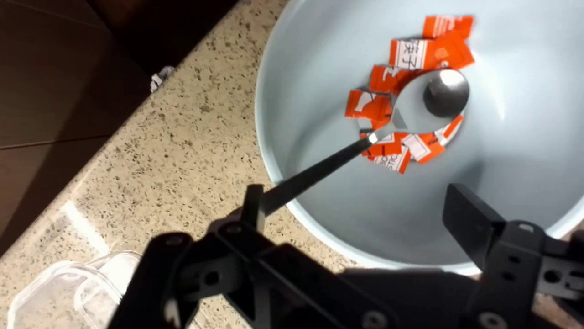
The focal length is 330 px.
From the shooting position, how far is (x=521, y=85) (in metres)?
0.215

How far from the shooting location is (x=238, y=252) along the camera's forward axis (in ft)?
0.337

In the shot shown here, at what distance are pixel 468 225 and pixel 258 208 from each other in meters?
0.087

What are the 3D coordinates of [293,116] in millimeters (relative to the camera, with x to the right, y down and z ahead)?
(0, -32, 217)

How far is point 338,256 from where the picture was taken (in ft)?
0.915

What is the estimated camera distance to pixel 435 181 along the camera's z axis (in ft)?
0.790

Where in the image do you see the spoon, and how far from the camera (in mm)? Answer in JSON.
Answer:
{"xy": [328, 170], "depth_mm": 192}

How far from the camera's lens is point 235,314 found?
1.017ft

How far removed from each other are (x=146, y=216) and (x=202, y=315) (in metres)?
0.107

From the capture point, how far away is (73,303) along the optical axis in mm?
346

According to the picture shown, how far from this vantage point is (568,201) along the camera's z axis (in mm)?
176

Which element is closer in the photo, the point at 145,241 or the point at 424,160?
the point at 424,160

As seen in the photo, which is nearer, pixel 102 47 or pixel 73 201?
pixel 73 201

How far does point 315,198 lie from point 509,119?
0.138m

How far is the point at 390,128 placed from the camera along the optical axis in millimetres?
225

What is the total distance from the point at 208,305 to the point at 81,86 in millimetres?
717

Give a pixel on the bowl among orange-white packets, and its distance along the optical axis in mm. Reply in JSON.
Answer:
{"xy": [438, 50], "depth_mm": 226}

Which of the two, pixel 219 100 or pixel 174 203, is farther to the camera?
pixel 174 203

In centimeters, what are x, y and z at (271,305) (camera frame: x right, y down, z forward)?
(-0.7, 4.2, 10.0)
